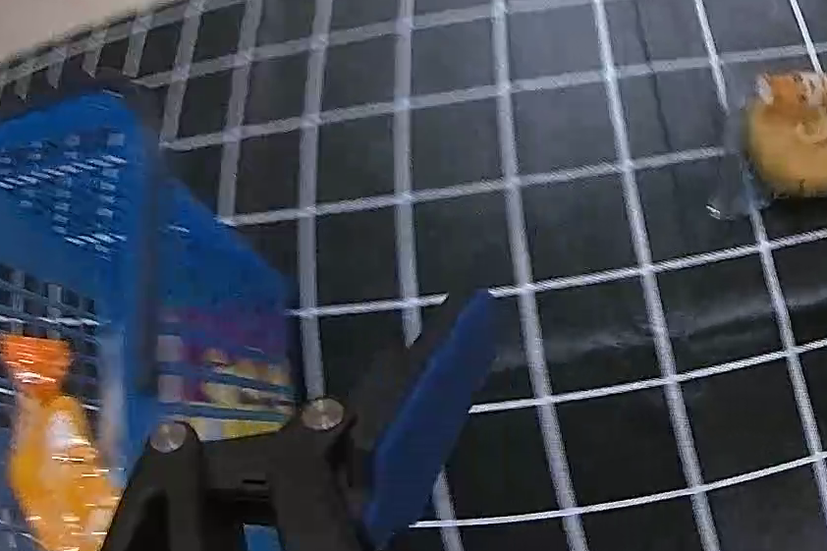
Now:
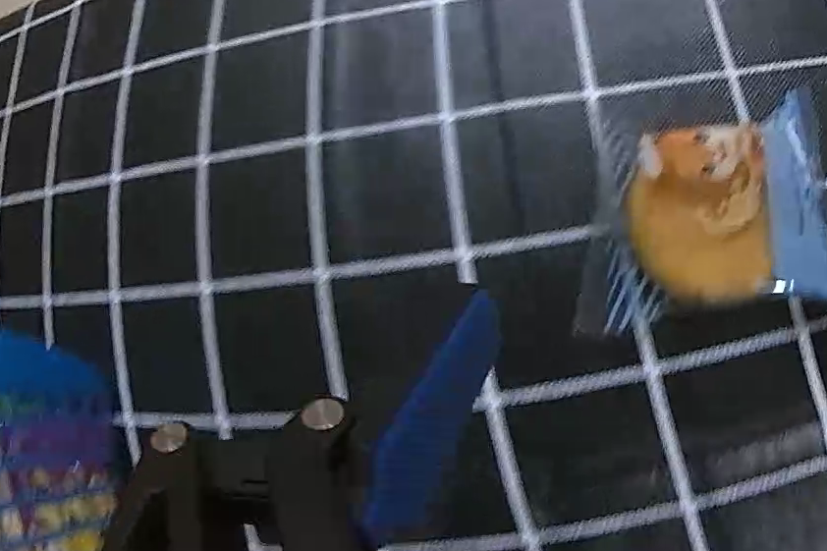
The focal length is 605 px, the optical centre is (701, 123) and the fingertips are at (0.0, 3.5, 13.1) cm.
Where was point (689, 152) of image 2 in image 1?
[790, 87]
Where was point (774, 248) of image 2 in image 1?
out of view
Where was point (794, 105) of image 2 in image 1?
out of view
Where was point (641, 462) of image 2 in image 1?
[758, 316]
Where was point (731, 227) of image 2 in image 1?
[819, 139]
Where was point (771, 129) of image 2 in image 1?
out of view
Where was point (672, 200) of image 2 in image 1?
[778, 121]
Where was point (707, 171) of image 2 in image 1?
[802, 100]
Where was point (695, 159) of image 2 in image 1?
[795, 92]
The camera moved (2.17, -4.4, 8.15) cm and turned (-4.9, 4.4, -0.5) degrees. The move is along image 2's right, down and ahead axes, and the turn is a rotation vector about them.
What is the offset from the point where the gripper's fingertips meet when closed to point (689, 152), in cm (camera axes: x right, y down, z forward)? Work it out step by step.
Match in image 1: (790, 87)
Lens distortion: small
With the camera's turn undone = (790, 87) rotated by (4.9, -4.4, 0.5) degrees = (744, 36)
Disparity in y = 36 - 152 = -116 px
Pixels from centre = 36 - 123 = -87 px
Depth = (focal length * move down - pixels from centre * move ahead) / disparity = (605 * (-4.4) - (-87) * 8.15) / (-116) = (-2662 - (-709.05)) / (-116) = -1952.95 / (-116) = 16.8 cm
Right of the camera = (x - centre x) * depth / focal length = (689 - 701) * 16.8 / 605 = -0.3 cm
Down from the camera = (y - centre y) * depth / focal length = (152 - 123) * 16.8 / 605 = 0.8 cm
From the fingertips = (right, down, depth) - fingertips = (-0.3, 0.8, 16.8) - (0.0, 3.5, 13.1) = (-0.3, -2.7, 3.7) cm
Between the fingers? no
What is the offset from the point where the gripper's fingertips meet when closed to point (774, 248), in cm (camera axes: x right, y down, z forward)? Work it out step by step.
Match in image 1: out of view, so can't triangulate
Depth ≈ 17.3 cm
Right of the camera = (x - centre x) * depth / focal length = (774 - 701) * 17.3 / 605 = 2.1 cm
Down from the camera = (y - centre y) * depth / focal length = (248 - 123) * 17.3 / 605 = 3.6 cm
From the fingertips = (right, down, depth) - fingertips = (2.1, 3.6, 17.3) - (0.0, 3.5, 13.1) = (2.1, 0.1, 4.2) cm
Between the fingers? no
